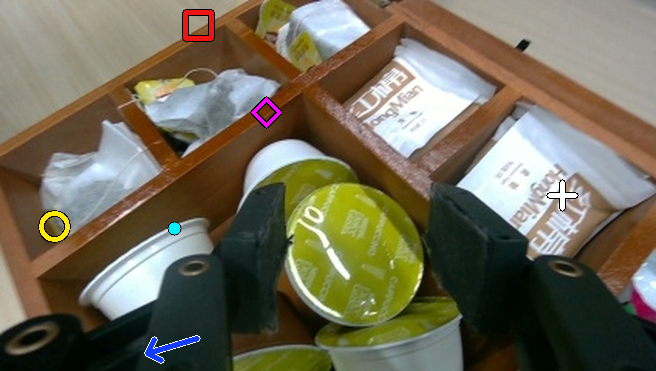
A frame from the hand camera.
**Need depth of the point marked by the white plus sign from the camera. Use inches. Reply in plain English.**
It's roughly 4.9 inches from the lens.

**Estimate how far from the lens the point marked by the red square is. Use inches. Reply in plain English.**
9.6 inches.

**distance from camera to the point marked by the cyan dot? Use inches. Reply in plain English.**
About 4.8 inches.

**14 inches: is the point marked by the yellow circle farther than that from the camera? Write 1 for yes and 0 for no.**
0

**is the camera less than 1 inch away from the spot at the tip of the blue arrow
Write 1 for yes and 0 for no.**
0

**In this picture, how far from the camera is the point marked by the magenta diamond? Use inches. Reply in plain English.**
Its depth is about 5.5 inches.

